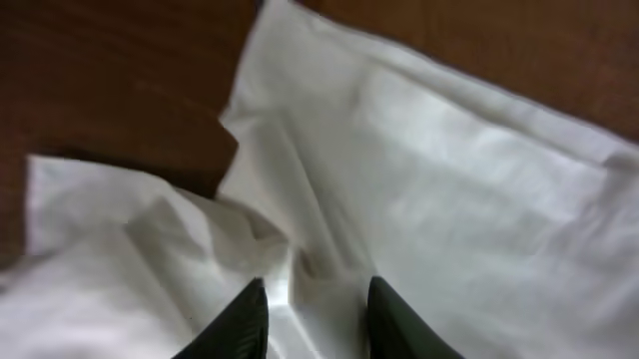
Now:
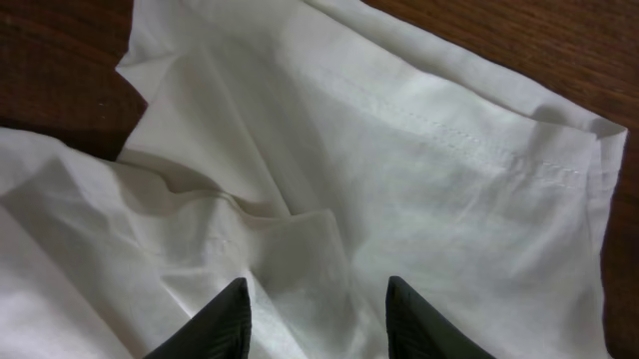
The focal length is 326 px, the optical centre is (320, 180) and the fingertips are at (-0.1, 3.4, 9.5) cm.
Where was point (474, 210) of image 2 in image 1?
[545, 256]
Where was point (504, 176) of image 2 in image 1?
[576, 222]
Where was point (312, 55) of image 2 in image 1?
[384, 109]
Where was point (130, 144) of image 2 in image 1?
[222, 187]
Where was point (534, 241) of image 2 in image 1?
[615, 288]
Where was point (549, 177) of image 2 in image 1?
[627, 224]
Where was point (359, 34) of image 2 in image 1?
[432, 91]
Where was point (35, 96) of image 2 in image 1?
[156, 143]
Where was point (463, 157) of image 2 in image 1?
[532, 203]
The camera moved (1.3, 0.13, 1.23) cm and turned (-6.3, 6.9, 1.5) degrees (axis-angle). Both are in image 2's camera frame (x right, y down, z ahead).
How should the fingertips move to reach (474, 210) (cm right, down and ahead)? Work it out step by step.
Same point in image 1: (545, 256)
Lens distortion: small, but there's too little parallax to triangulate reliably
Depth by eye ≈ 12.1 cm
Right of the camera = (x - centre x) · depth / focal length = (474 - 320) · 12.1 / 326 = 5.7 cm
Down from the camera = (y - centre y) · depth / focal length = (210 - 180) · 12.1 / 326 = 1.1 cm
From the fingertips = (right, down, depth) - fingertips = (5.7, 1.1, 12.1) - (-0.1, 3.4, 9.5) = (5.8, -2.3, 2.6) cm
Would closing now pinch that exact spot? no
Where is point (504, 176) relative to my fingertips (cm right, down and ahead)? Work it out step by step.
Same point in image 1: (576, 222)
Lens distortion: small, but there's too little parallax to triangulate reliably
Depth by eye ≈ 11.9 cm
Right of the camera = (x - centre x) · depth / focal length = (504 - 320) · 11.9 / 326 = 6.7 cm
Down from the camera = (y - centre y) · depth / focal length = (176 - 180) · 11.9 / 326 = -0.1 cm
From the fingertips = (right, down, depth) - fingertips = (6.7, -0.1, 11.9) - (-0.1, 3.4, 9.5) = (6.8, -3.5, 2.4) cm
Would closing now pinch that exact spot? no
